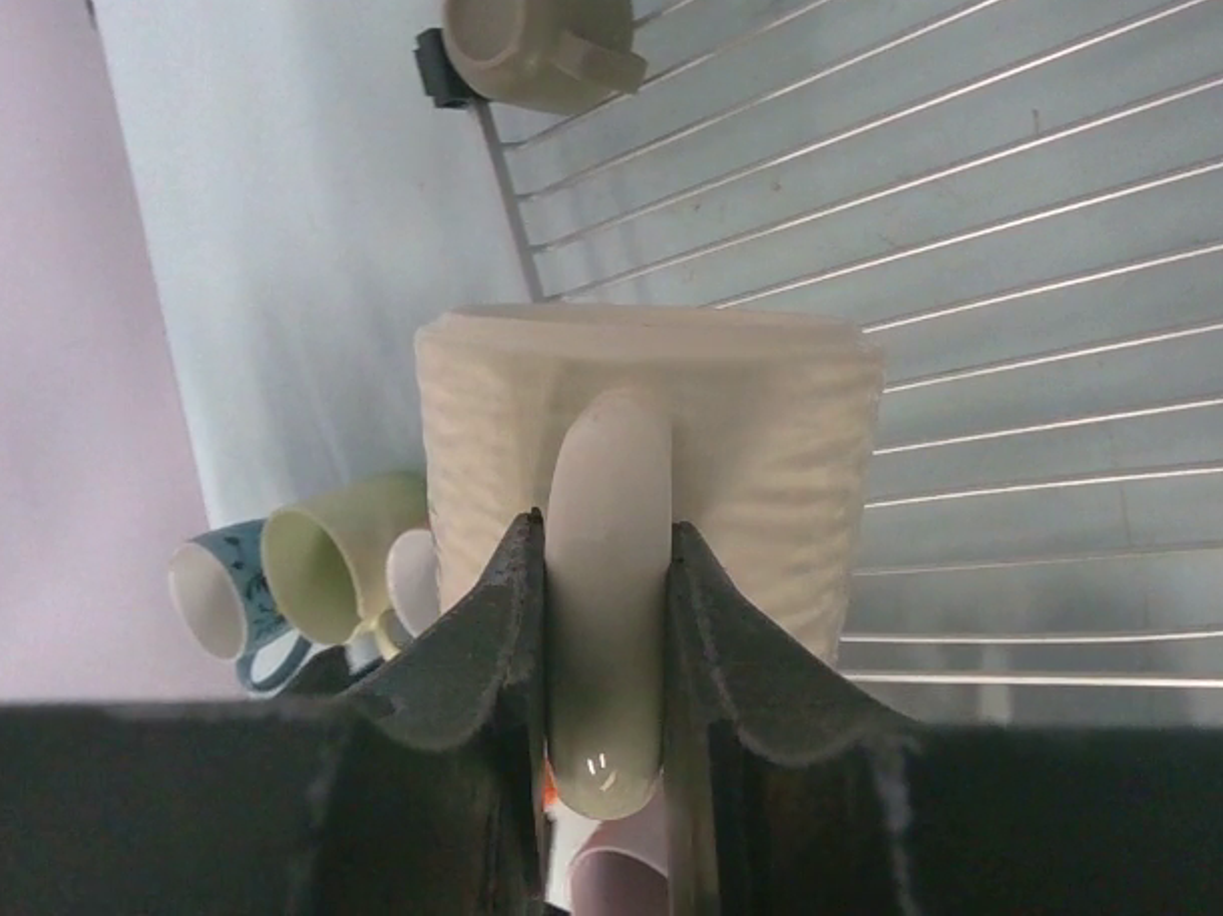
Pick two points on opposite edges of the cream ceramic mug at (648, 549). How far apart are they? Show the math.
Real span ≈ 8.0 cm
Opposite edges: (648, 307), (648, 796)
Apparent span = 796 - 307 = 489 px
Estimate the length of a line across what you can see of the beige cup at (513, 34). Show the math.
Real span ≈ 7.3 cm
Opposite edges: (444, 34), (632, 34)
Apparent span = 632 - 444 = 188 px
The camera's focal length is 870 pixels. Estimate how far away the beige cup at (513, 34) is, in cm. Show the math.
Distance from the camera = focal length × real span / apparent span = 870 × 7.3 / 188 = 33.8 cm
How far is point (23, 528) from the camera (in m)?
0.67
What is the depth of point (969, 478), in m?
0.36
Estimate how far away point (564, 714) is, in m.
0.12
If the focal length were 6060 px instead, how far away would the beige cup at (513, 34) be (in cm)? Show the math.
Distance from the camera = focal length × real span / apparent span = 6060 × 7.3 / 188 = 235.3 cm
